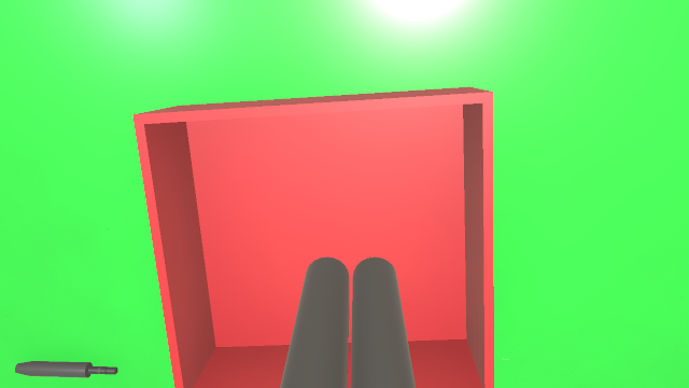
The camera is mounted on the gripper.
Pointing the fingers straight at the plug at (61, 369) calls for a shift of 140 mm left and 87 mm down.
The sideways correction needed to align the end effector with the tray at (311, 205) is 18 mm left.
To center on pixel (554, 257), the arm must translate right.
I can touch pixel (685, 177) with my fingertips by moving 141 mm right, 9 mm up and 94 mm forward.
